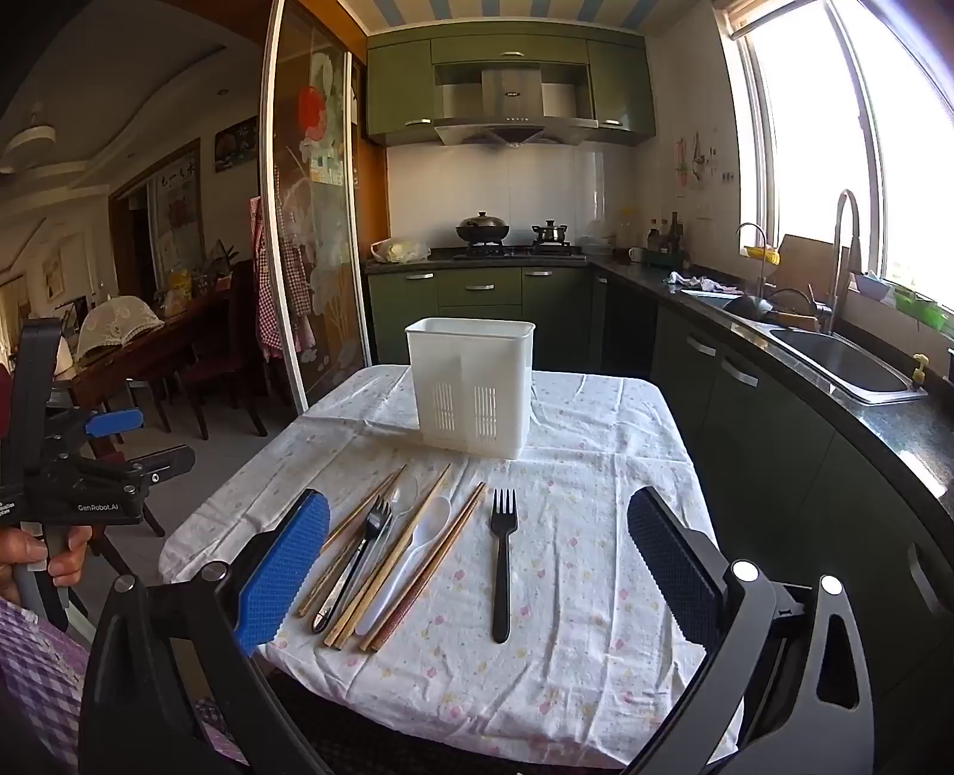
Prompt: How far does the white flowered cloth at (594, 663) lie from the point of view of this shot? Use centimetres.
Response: Around 20.5 centimetres.

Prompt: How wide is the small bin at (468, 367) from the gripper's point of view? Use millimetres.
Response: I'd estimate 140 millimetres.

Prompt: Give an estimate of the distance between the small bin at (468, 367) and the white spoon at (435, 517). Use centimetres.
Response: My estimate is 16.5 centimetres.

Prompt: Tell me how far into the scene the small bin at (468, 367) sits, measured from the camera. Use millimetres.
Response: It's 406 millimetres away.

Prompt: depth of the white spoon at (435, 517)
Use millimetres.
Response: It's about 354 millimetres away.

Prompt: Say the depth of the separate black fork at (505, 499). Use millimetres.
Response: The separate black fork at (505, 499) sits about 383 millimetres away.

